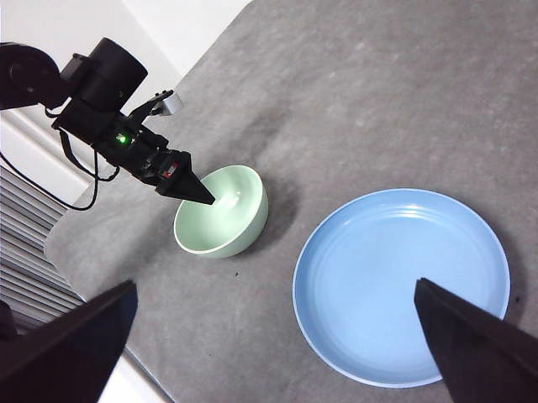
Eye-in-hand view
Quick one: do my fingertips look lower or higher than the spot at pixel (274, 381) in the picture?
Higher.
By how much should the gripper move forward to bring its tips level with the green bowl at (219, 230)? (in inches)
Around 15.0 inches.
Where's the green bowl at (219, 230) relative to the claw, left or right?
Left.
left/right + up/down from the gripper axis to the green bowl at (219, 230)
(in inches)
3.1 inches left / 6.4 inches down.
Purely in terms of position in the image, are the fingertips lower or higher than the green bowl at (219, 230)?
Lower.
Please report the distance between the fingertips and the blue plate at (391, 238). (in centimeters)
Around 30.2 centimeters.
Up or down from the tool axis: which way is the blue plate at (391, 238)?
Down.
